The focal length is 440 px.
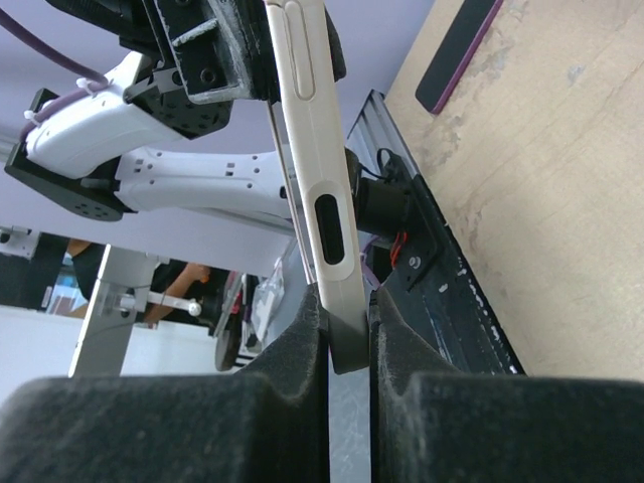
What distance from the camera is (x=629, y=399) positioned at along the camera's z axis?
31 mm

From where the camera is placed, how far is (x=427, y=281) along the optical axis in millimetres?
460

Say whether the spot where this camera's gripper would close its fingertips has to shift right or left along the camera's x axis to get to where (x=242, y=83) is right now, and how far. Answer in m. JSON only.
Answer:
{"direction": "left", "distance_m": 0.036}

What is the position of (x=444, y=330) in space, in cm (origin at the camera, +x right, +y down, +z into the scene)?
(11.9, 8.6, 41.4)

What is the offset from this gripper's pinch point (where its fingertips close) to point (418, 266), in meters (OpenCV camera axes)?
(0.094, 0.009, 0.320)

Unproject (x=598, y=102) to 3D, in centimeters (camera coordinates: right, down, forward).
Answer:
(20.6, -10.4, 31.0)

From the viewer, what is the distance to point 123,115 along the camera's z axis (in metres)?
0.358

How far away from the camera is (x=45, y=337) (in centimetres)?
268.2

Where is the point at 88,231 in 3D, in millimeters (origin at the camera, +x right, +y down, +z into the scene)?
(-537, -22, 1049)

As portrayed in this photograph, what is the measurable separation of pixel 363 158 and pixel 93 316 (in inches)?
36.06

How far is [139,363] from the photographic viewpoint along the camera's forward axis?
2840 mm

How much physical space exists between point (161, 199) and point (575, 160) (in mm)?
414

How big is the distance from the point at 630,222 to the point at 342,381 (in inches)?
16.23

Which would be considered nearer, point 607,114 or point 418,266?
point 607,114

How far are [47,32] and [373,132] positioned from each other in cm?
47.9

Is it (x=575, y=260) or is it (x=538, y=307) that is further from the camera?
(x=538, y=307)

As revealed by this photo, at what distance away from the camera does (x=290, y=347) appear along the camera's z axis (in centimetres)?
9.1

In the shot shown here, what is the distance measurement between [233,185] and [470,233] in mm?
249

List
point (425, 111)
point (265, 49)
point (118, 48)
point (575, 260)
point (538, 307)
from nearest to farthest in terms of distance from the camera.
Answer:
point (265, 49) < point (575, 260) < point (538, 307) < point (425, 111) < point (118, 48)

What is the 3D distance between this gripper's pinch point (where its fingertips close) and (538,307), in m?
0.232

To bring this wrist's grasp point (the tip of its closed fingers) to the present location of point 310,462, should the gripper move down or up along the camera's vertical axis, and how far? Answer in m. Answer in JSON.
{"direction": "down", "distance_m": 0.017}

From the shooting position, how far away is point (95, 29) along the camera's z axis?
630 mm

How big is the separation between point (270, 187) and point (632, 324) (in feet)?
1.119

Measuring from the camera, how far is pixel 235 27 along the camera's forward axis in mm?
128

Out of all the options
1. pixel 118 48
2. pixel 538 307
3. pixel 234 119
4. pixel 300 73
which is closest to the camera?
pixel 300 73

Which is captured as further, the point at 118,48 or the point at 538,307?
the point at 118,48

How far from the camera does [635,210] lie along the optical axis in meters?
0.264
